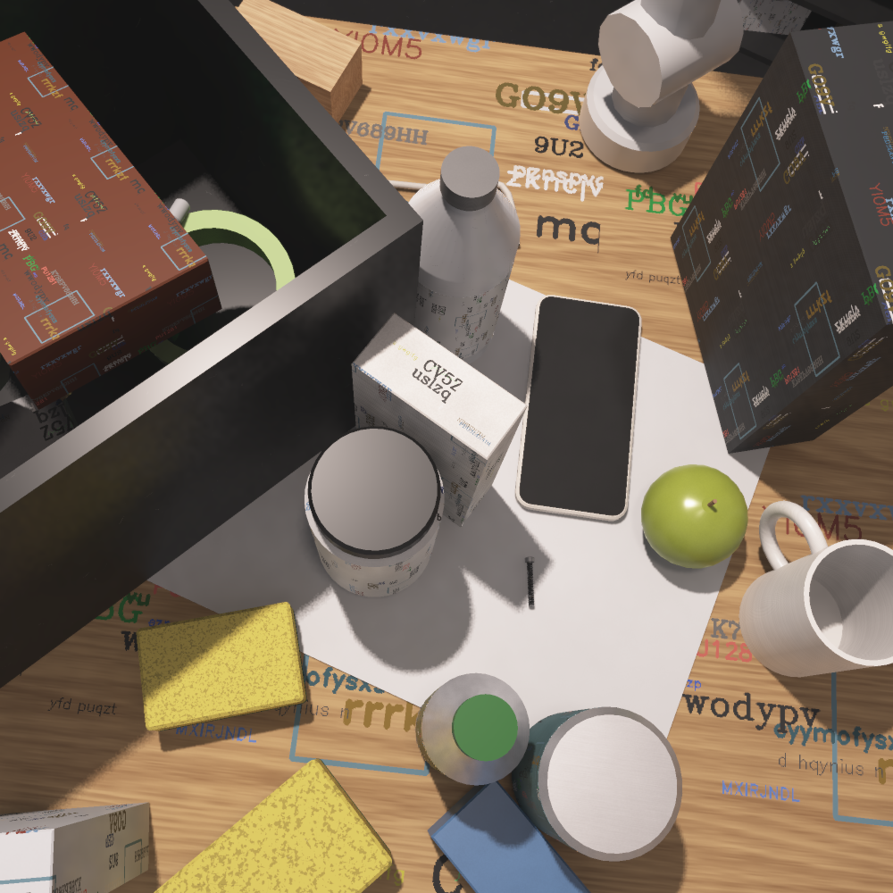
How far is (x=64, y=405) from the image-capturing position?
0.537m

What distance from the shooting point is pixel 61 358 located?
41.9 centimetres

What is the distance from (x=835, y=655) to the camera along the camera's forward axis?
52.6 centimetres

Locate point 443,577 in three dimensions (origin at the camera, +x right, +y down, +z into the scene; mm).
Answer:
(-2, 84, 620)

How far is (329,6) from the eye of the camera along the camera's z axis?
1603 mm

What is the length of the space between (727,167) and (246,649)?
0.411m

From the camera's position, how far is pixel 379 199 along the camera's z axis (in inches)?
17.60

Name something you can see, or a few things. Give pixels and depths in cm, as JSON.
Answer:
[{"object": "box", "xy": [81, 240], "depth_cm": 43.5}, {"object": "bottle", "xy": [473, 729], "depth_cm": 44.8}]

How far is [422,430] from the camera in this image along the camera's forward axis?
0.504 m

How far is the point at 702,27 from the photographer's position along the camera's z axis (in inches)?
23.70

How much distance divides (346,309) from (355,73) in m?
0.309

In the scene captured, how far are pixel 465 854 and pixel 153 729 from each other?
0.191 m

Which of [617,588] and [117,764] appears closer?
[117,764]

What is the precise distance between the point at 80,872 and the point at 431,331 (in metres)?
0.351

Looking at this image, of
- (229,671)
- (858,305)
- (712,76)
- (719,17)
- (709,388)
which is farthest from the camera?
(712,76)

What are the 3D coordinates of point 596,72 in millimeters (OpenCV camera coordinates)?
(110, -272, 703)

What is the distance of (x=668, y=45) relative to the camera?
60.3cm

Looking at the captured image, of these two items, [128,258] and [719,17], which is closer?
[128,258]
